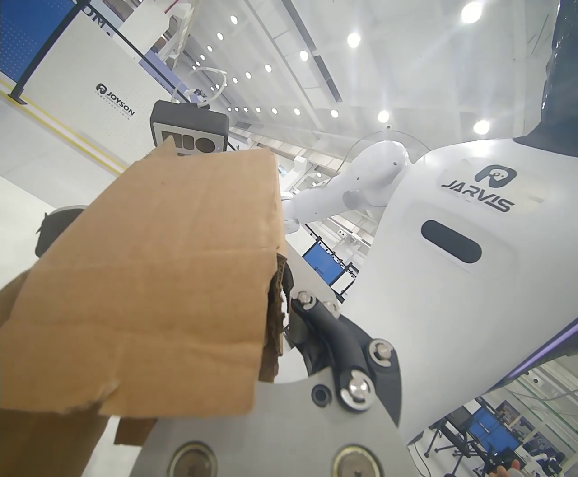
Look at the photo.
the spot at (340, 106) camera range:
532.3 cm
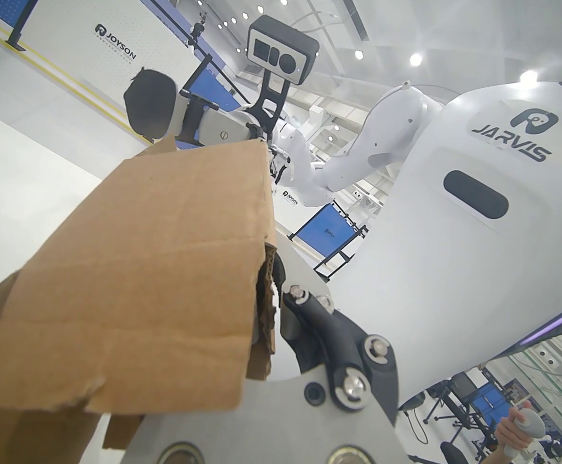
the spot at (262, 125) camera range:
30.3 cm
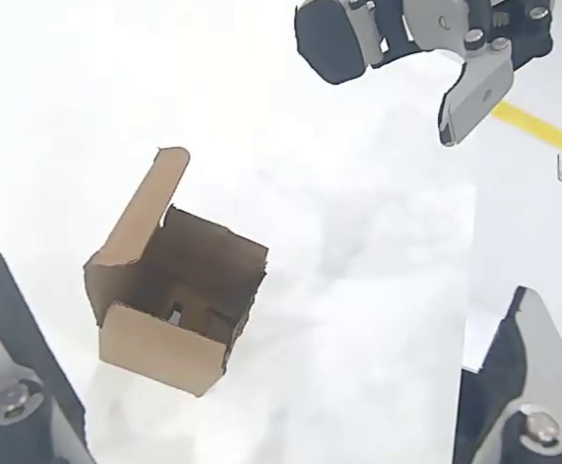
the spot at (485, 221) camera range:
137.1 cm
